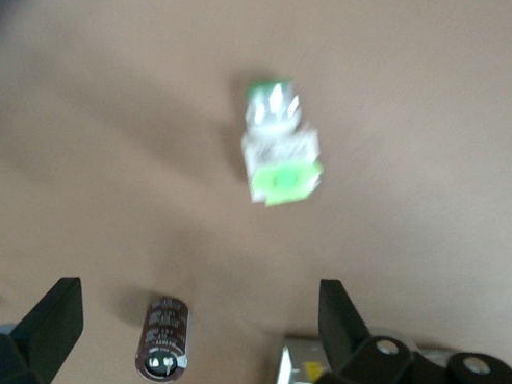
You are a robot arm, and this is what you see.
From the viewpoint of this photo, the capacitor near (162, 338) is 23.1 cm away.
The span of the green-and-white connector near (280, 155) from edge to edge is 4.0 cm.
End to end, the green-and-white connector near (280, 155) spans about 6.3 cm.
